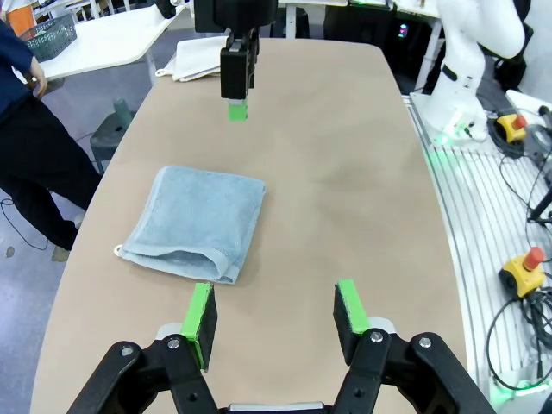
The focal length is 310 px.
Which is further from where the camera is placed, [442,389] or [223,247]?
[223,247]

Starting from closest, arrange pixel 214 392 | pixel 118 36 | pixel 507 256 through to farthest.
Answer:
pixel 214 392 < pixel 507 256 < pixel 118 36

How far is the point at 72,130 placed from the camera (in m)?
2.00

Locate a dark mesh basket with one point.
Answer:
[47,35]

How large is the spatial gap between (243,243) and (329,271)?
0.414 feet

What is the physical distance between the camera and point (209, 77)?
0.70 metres

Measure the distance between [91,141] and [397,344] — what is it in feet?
5.04

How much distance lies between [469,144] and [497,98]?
6.958 feet

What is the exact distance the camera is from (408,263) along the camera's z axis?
1.368ft

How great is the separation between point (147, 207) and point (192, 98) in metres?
0.30

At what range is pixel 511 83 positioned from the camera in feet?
7.11

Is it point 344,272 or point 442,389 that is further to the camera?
point 344,272

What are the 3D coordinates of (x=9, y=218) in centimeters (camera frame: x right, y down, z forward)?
(-176.3, 3.3, 155.5)

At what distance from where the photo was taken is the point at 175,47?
2717 mm

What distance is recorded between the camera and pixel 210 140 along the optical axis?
56.8 cm

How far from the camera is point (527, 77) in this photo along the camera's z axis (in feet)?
6.53

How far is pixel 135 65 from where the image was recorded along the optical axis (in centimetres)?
252.1

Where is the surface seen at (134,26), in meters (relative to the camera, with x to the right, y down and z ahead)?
(-0.564, -0.759, 1.022)
